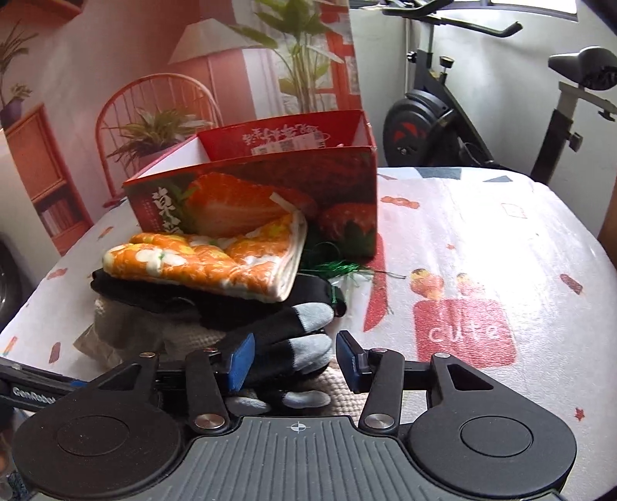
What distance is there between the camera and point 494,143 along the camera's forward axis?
0.959 m

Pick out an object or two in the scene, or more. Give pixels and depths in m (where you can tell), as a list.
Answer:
- orange flowered quilted mitt [216, 262]: 0.234 m
- black glove [293, 347]
- red strawberry box [267, 192]: 0.300 m

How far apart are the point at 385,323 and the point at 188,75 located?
904mm

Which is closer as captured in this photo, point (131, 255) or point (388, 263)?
point (131, 255)

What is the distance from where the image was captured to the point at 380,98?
4.021 ft

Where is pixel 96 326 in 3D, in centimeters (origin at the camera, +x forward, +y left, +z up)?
(21.6, 18.2, -5.2)

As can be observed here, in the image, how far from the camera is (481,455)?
1.57 inches

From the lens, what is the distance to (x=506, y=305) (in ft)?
0.779

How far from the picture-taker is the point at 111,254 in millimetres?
219

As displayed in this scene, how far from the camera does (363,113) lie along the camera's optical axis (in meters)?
0.408

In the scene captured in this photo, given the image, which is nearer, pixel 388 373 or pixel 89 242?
pixel 388 373

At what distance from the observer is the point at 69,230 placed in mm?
832

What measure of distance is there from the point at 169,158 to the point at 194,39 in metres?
0.588

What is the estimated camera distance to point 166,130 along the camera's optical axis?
796 mm

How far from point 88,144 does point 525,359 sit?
114.7cm

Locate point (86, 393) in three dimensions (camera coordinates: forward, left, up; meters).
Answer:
(0.057, 0.055, -0.033)

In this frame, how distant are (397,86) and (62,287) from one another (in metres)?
1.590

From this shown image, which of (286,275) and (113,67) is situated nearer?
(286,275)
